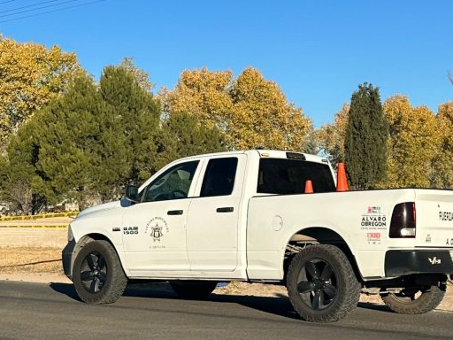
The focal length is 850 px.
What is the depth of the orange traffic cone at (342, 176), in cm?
1114.8
